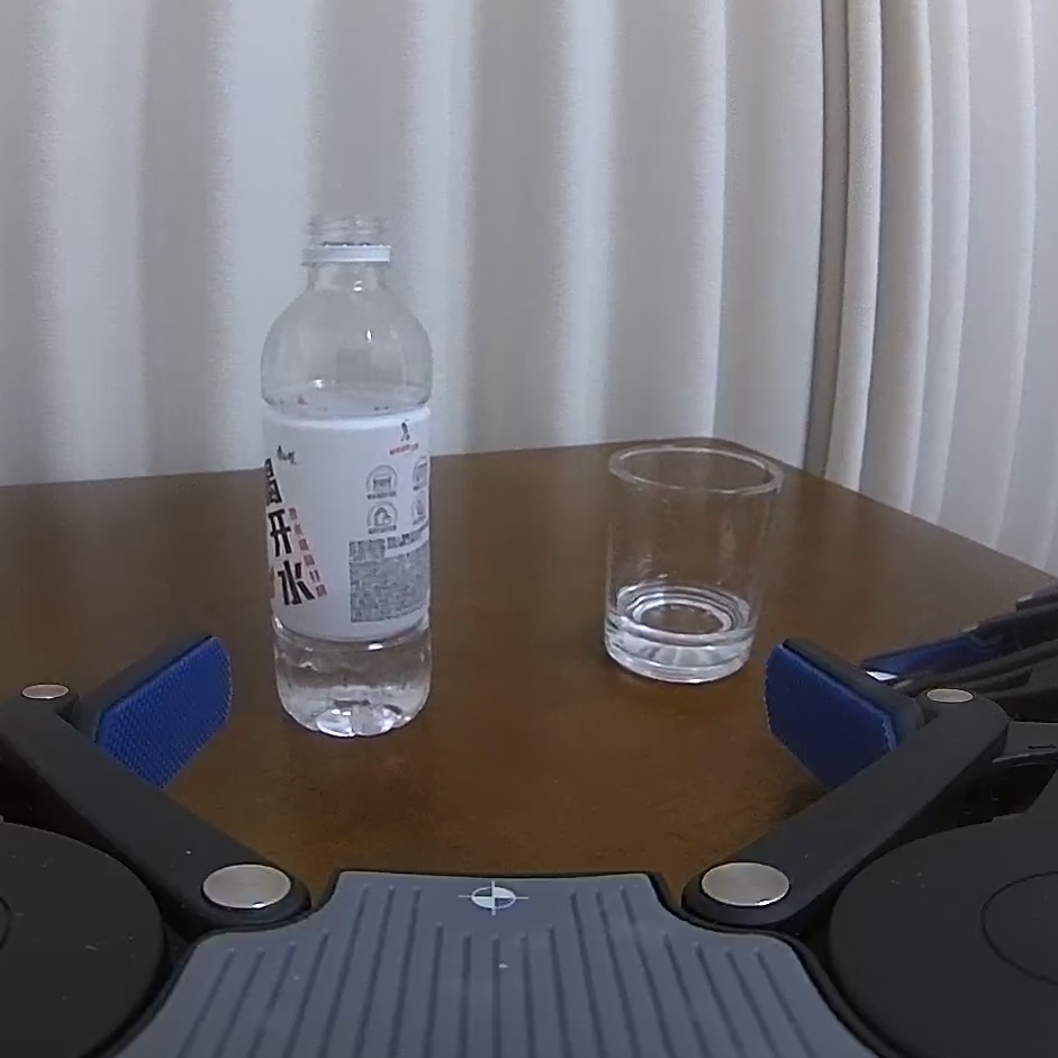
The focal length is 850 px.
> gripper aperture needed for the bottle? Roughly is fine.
approximately 5 cm
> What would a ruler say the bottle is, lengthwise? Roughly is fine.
approximately 18 cm
